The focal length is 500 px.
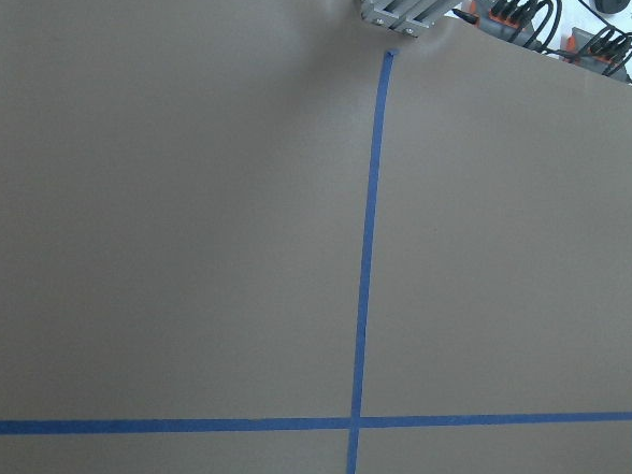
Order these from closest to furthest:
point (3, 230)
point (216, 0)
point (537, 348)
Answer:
point (3, 230) → point (216, 0) → point (537, 348)

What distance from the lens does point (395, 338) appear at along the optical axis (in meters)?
0.474

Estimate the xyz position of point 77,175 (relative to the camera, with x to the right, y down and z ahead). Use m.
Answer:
(-0.179, -0.046, 0.376)

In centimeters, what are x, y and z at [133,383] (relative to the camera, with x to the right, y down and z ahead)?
(-14.0, 11.3, 38.5)

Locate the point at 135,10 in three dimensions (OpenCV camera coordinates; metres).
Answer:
(-0.143, -0.180, 0.396)

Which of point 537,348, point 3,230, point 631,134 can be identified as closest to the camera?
point 3,230

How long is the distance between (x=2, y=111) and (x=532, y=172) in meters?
0.499

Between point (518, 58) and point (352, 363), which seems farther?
point (518, 58)

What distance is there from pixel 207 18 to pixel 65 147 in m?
0.157

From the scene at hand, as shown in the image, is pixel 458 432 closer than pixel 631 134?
Yes

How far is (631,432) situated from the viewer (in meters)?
0.589

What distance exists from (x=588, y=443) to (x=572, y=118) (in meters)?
0.370

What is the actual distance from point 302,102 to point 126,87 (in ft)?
0.483

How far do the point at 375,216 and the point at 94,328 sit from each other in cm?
25.8

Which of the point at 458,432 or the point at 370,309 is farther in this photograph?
the point at 458,432

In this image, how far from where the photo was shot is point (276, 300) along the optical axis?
43.1cm

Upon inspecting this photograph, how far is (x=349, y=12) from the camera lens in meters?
0.467

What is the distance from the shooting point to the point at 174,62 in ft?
1.333

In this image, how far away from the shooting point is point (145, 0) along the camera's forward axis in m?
0.399

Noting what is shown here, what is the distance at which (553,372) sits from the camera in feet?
1.791

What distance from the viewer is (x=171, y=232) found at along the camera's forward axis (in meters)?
0.400

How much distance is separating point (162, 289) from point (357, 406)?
20.4 cm

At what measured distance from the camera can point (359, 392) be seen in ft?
1.499
